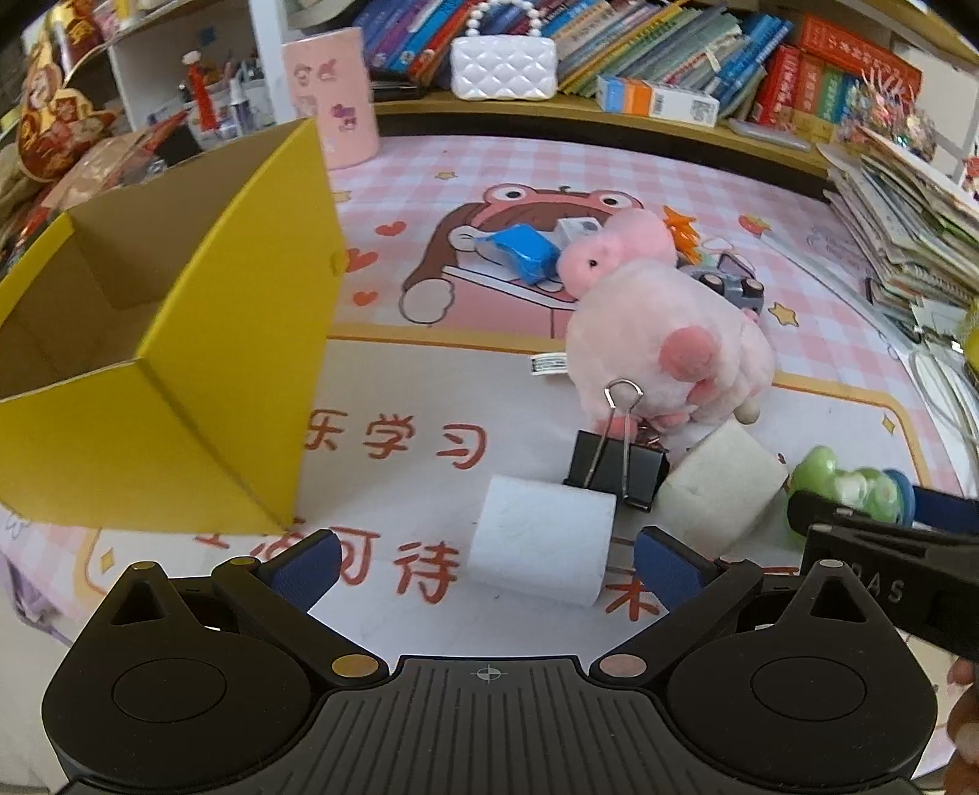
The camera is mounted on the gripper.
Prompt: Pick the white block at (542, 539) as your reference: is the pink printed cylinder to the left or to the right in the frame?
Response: Left.

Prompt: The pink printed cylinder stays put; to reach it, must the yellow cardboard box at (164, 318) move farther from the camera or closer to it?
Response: Farther.

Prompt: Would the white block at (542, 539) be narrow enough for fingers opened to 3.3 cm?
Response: No.

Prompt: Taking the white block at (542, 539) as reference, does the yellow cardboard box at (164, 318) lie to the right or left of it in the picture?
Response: Left.

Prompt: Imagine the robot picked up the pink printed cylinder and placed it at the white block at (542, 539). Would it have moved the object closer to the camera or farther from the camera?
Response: Closer.

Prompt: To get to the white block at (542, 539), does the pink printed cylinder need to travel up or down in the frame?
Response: Down.

